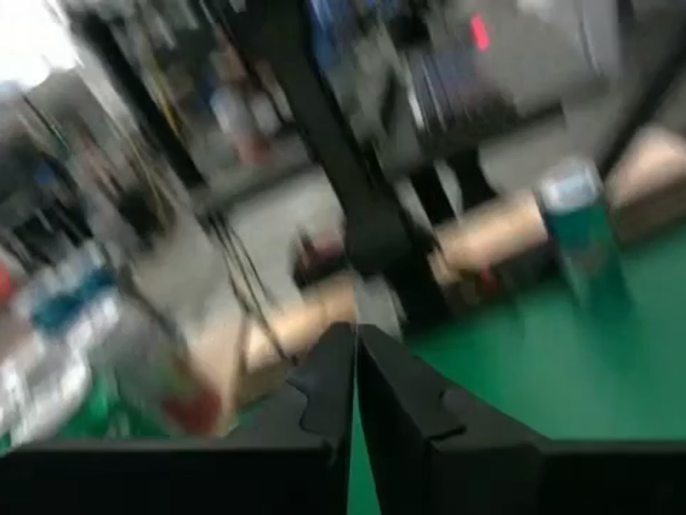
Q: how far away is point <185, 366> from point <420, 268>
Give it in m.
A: Approximately 0.262 metres.
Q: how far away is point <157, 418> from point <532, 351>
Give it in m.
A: Approximately 0.349 metres.
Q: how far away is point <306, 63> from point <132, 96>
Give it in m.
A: Approximately 0.578 metres.
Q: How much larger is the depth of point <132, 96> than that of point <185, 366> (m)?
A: Approximately 0.511 metres.
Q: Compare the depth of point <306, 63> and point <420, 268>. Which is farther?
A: Point <420, 268>.
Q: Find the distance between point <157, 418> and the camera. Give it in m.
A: Approximately 0.289 metres.
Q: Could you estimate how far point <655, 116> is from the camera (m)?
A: Approximately 0.446 metres.
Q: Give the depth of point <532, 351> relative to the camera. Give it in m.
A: Approximately 0.462 metres.
